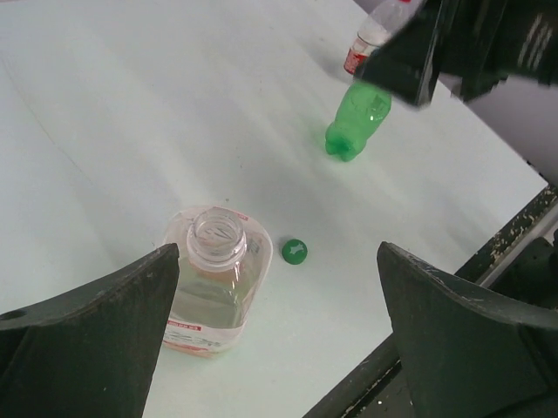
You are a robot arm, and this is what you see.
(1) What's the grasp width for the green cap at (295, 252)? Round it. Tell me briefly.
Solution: About 3 cm.
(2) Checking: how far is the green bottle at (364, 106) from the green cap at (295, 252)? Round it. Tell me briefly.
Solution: They're about 20 cm apart.
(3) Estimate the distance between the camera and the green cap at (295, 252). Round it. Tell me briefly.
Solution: I'd say 41 cm.
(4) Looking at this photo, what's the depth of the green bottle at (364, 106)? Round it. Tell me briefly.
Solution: Around 42 cm.
